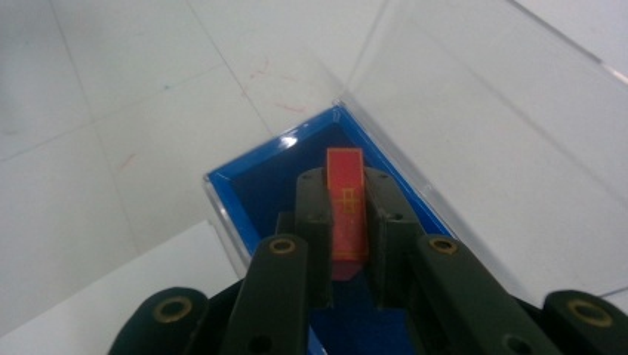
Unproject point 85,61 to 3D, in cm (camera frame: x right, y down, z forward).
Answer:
(-16.0, -8.1, 22.5)

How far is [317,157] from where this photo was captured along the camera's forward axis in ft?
0.55

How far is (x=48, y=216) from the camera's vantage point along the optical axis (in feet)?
0.57

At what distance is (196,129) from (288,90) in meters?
0.06

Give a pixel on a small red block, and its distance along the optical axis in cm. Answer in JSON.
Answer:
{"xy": [344, 212], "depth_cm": 9.1}

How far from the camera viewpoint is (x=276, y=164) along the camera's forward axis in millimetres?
167

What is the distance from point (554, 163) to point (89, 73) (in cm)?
30.0

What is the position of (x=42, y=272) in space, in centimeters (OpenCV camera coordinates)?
(-13.8, 4.9, 16.2)

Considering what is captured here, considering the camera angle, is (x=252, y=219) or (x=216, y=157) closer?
(x=252, y=219)

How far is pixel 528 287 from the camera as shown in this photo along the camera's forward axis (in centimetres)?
15.2

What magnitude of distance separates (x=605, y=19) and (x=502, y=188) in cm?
17.3

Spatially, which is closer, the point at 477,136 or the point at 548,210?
the point at 548,210

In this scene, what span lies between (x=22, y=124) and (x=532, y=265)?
30.4cm

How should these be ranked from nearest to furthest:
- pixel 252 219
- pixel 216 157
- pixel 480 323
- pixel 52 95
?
pixel 480 323 → pixel 252 219 → pixel 216 157 → pixel 52 95

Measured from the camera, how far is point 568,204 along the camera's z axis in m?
0.17

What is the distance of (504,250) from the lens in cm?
16.0

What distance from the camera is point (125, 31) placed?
0.24 metres

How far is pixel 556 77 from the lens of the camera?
20.7 cm
